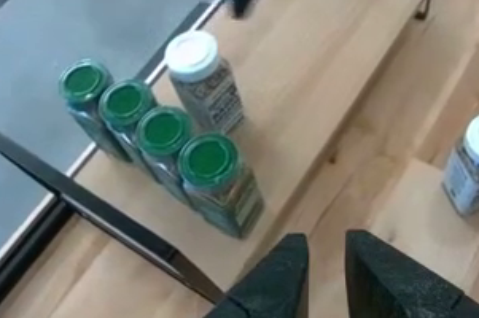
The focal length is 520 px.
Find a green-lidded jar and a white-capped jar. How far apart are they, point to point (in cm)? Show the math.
Green-lidded jar: at (221, 186), depth: about 36.8 cm
White-capped jar: at (202, 81), depth: about 41.6 cm
Difference in the image plane: about 8.5 cm
Depth difference = 41.6 - 36.8 = 4.8 cm
Distance = sqrt(difference in the image plane^2 + depth difference^2) = sqrt(8.5^2 + 4.8^2) = 9.8 cm
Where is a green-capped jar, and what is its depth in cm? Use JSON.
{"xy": [164, 127], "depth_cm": 38.7}
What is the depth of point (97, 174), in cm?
50.4
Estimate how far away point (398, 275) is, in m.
0.081
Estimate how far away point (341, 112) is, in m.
0.504
